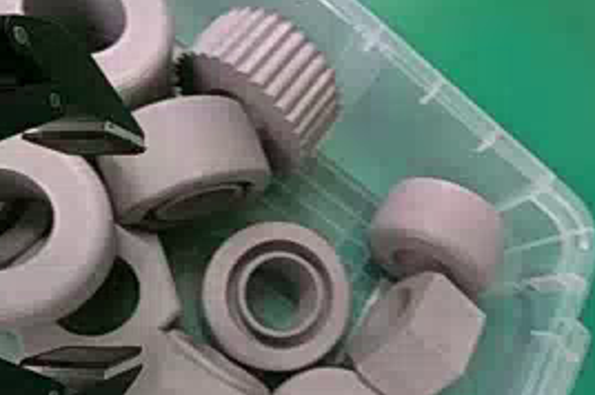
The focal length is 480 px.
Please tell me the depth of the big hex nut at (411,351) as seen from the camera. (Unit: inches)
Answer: 12.1
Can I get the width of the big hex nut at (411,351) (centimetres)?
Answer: 8.7
